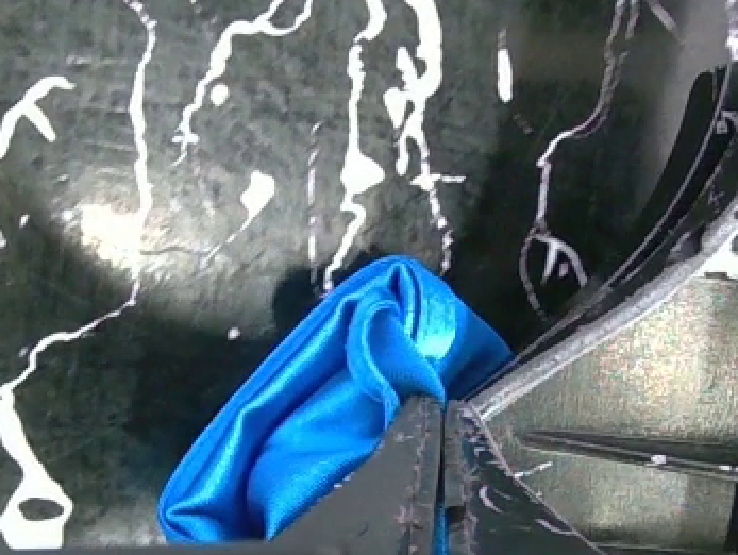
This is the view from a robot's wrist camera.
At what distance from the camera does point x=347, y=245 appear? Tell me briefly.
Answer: It's 164 mm away.
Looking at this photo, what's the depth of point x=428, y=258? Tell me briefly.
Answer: The depth is 173 mm.
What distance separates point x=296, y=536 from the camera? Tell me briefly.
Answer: It's roughly 86 mm from the lens.
